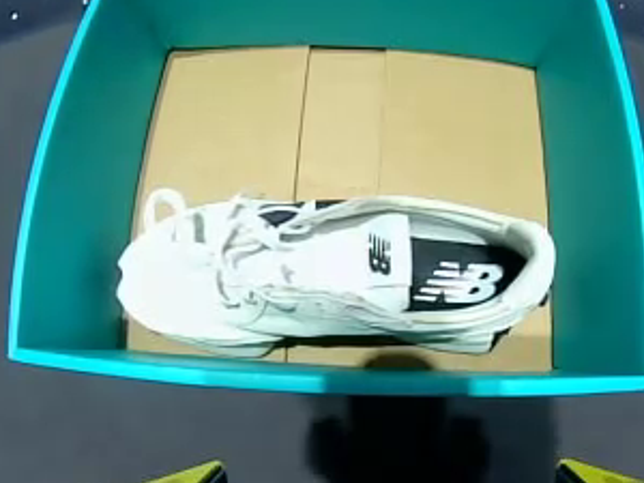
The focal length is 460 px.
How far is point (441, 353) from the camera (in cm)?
35.0
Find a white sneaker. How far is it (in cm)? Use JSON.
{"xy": [241, 275], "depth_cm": 25.6}
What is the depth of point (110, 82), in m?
0.267
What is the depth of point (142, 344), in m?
0.332
